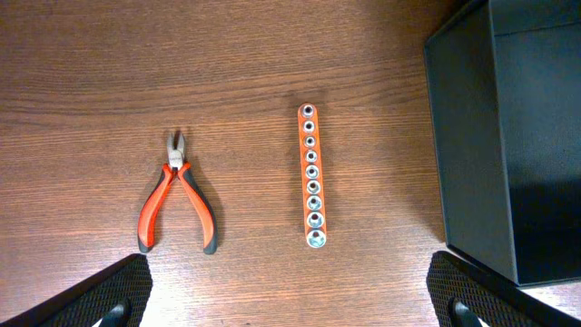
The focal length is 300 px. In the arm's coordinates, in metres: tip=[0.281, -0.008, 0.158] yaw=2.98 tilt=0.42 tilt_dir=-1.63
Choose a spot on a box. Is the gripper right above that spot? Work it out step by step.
Box: at (503, 53)
Where the gripper would land: (298, 194)
Gap right in the image ≈ 0.173 m
Gap up in the image ≈ 0.124 m
Image right, in the arm's axes = (cos(yaw), sin(yaw)) = (cos(2.98), sin(2.98)) = (-0.987, 0.161)
Image up, in the arm's axes = (-sin(yaw), cos(yaw)) = (-0.161, -0.987)
Move = gap right × image right + gap up × image up = 0.173 × (-0.987, 0.161) + 0.124 × (-0.161, -0.987) = (-0.191, -0.095) m
New position = tip + move = (0.281, -0.008) + (-0.191, -0.095) = (0.090, -0.103) m
Length of the move = √((-0.191)² + (-0.095)²) = 0.213 m
Lined up (within 0.02 m)? 0.213 ≥ 0.02, so no
